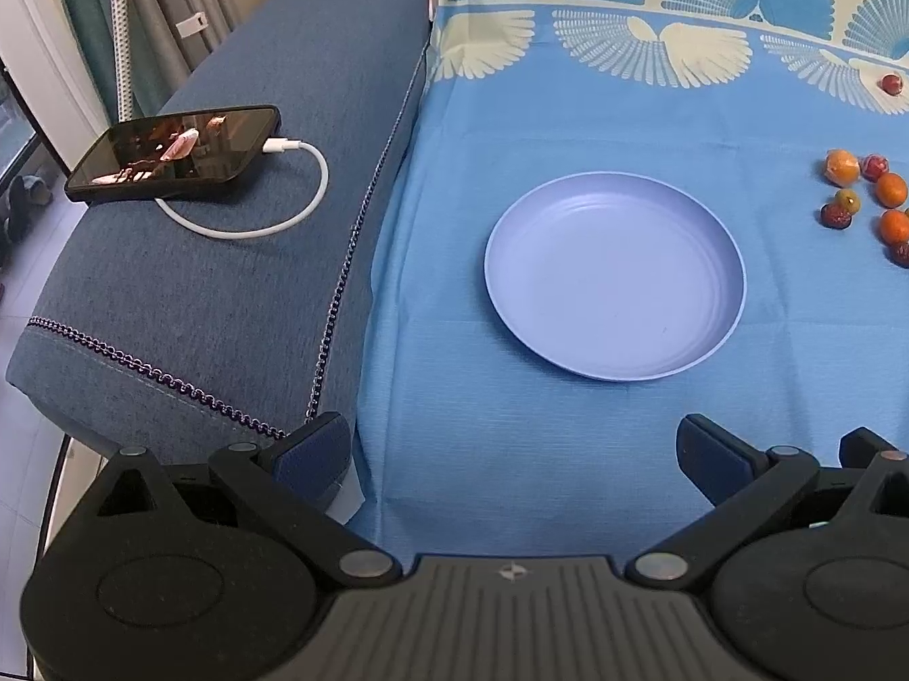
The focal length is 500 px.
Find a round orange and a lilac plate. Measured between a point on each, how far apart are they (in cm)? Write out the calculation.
Round orange: at (890, 187), depth ≈ 41.0 cm
Lilac plate: at (616, 275), depth ≈ 38.8 cm
Offset in the image plane ≈ 32.6 cm
Depth offset = 41.0 - 38.8 = 2.2 cm
Distance = √(offset in the image plane² + depth offset²) = √(32.6² + 2.2²) = 32.7 cm
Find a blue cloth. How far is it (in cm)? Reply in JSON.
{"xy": [492, 452], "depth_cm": 31.6}
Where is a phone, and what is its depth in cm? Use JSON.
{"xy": [176, 154], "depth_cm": 25.2}
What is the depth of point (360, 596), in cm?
5.2
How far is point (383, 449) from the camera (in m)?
0.308
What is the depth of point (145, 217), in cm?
23.7
